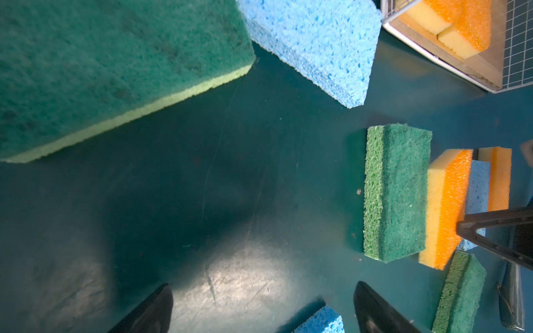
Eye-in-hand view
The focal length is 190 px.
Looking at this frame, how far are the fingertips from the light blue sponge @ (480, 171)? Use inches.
The light blue sponge @ (480, 171) is 13.9 inches away.
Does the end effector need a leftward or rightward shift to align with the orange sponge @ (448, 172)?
That's right.
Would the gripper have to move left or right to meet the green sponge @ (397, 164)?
Right.
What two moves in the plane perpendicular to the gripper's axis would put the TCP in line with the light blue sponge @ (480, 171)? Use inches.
The sideways and vertical offset from the gripper's axis to the light blue sponge @ (480, 171) is 12.0 inches to the right and 1.0 inches down.
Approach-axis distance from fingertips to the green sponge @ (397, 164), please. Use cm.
Roughly 8.3 centimetres.
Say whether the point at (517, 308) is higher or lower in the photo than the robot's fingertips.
The point at (517, 308) is lower in the photo.
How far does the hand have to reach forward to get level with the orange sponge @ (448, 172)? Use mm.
Approximately 102 millimetres.
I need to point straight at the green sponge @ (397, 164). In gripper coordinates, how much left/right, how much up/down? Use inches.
The sideways and vertical offset from the gripper's axis to the green sponge @ (397, 164) is 4.4 inches to the right and 1.0 inches up.
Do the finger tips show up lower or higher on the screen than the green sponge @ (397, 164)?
In the image, the finger tips appear lower than the green sponge @ (397, 164).
